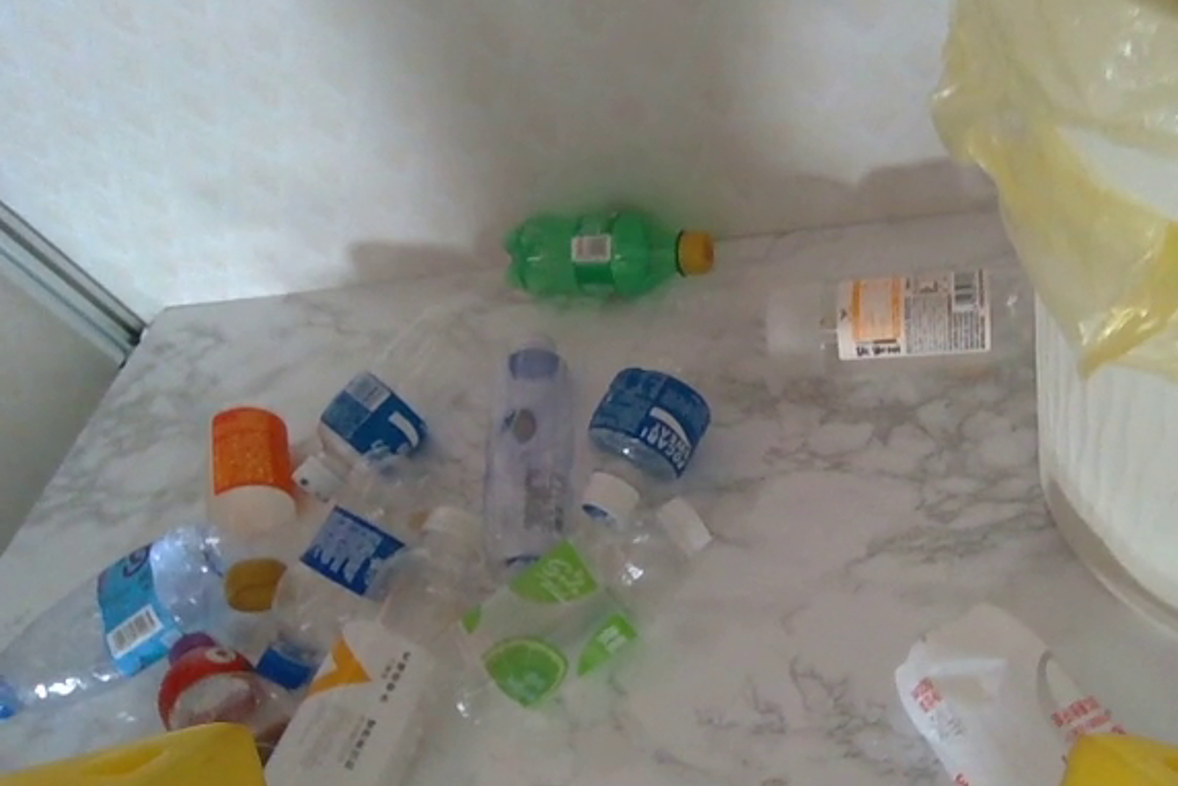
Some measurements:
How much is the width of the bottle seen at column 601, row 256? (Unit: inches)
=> 2.3 inches
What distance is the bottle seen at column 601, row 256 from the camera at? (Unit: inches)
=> 22.5 inches
